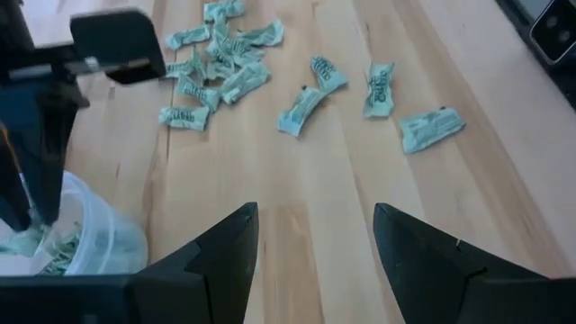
- required vertical end effector shift to the stray sachet at 427,127, wrist frame (centimeters): 0.1 up
- the stray sachet at 427,127 left-right offset from the fingertips (centimeters): 10.5 to the right
- tool tip to the translucent bin cup at 112,247 (centimeters): 16.2
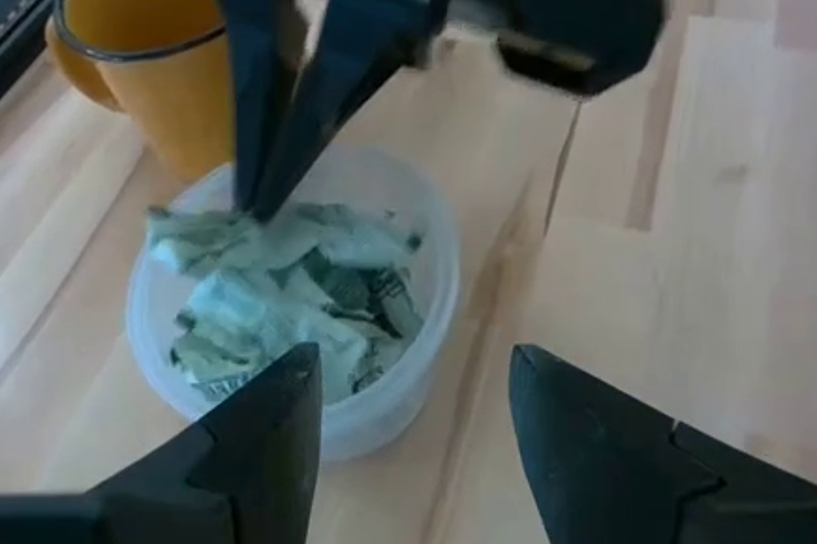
- required vertical end effector shift to the amber mug at 134,32, wrist frame (centimeters): 6.1 up
- the amber mug at 134,32 left-right offset from the fingertips (centimeters): 12.8 to the left
- tool tip to the translucent bin cup at 359,177 (centimeters): 11.1
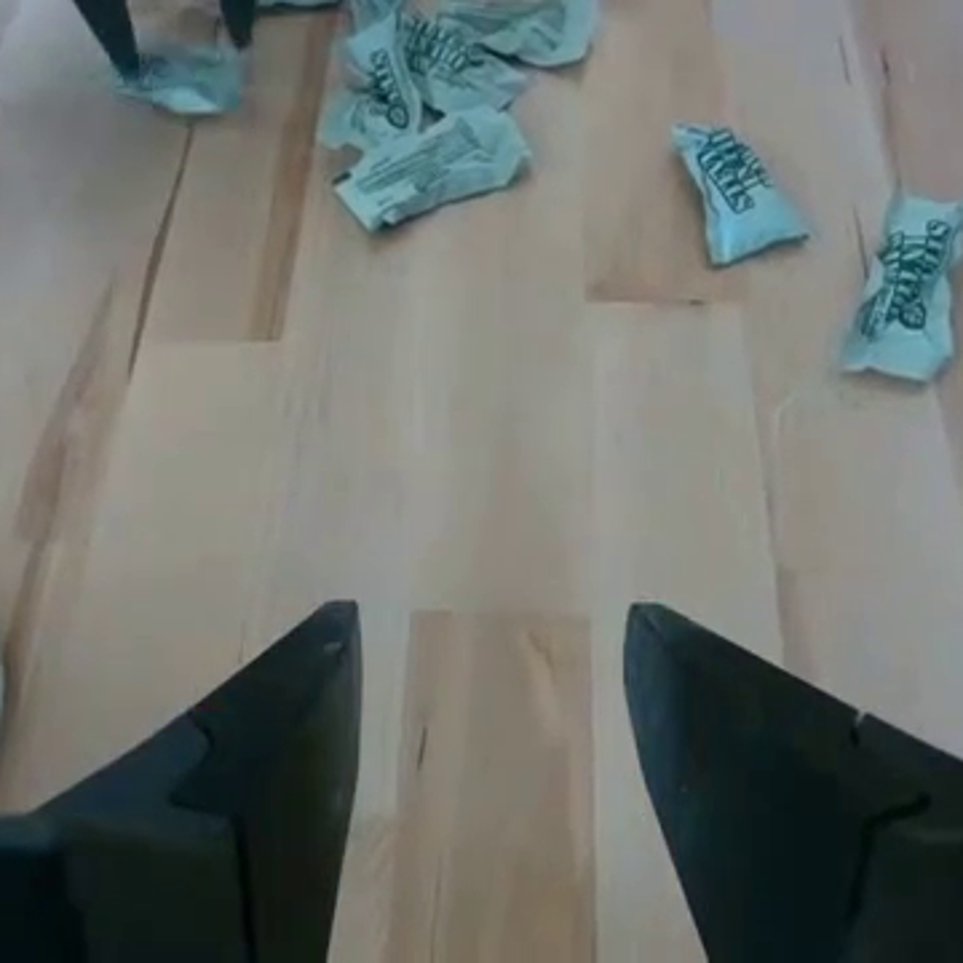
- required vertical end effector shift to the stray sachet at 758,223, wrist frame (centimeters): 4.3 up
- the stray sachet at 758,223 left-right offset from the fingertips (centimeters): 8.5 to the right
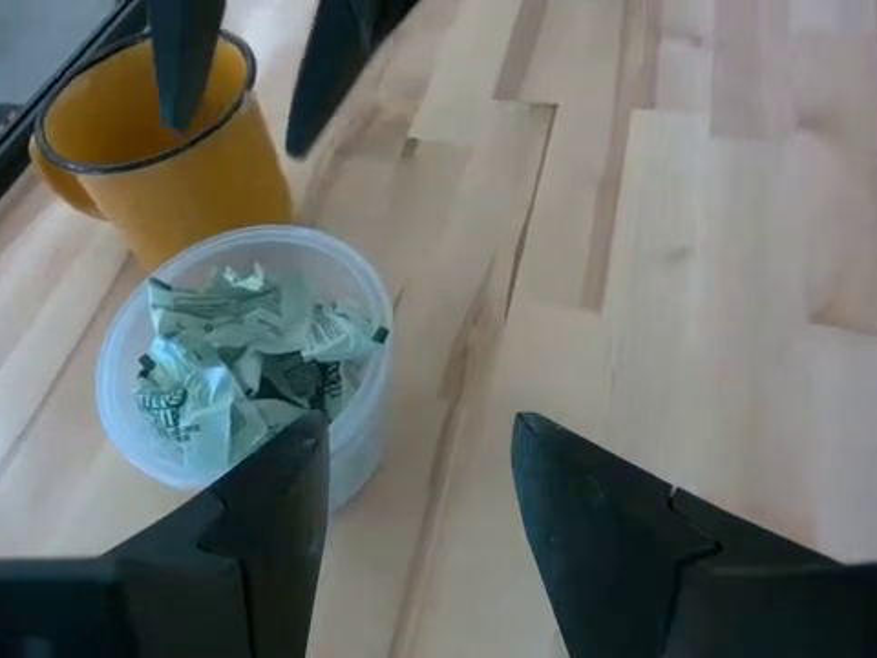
- required vertical end effector shift to the translucent bin cup at 284,247, wrist frame (centimeters): 0.9 up
- the translucent bin cup at 284,247 left-right offset from the fingertips (centimeters): 4.3 to the left
